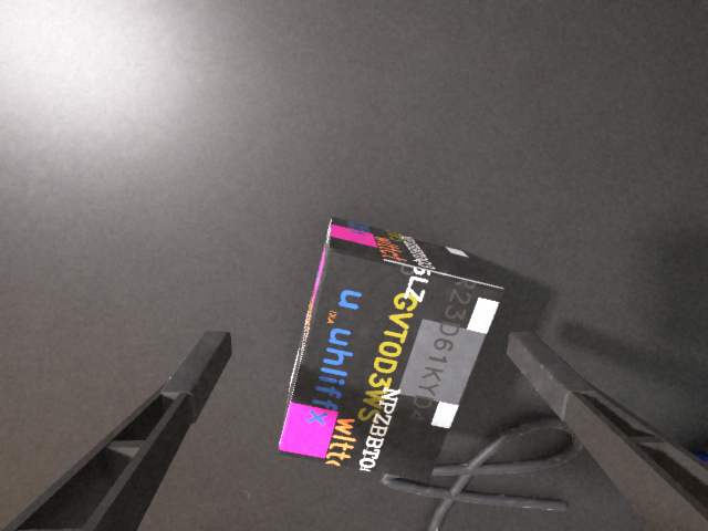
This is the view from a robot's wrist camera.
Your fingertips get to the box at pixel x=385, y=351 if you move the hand 4 mm right, 2 mm down and 1 mm back.
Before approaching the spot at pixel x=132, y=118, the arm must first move 81 mm left and 66 mm up.
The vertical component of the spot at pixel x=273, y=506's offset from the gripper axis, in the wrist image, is 110 mm down.
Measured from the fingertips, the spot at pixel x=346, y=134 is 75 mm away.
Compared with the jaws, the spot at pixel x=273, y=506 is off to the left.
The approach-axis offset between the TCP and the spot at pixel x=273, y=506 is 48 mm.
